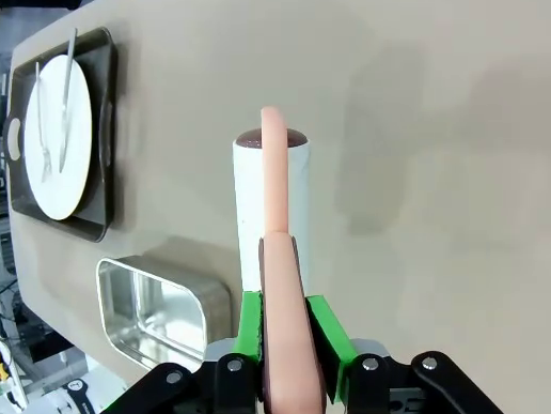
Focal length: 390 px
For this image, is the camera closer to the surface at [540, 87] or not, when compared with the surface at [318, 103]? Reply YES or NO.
YES
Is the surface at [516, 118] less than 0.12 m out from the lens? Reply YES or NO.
NO
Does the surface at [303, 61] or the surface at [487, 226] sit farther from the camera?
the surface at [303, 61]
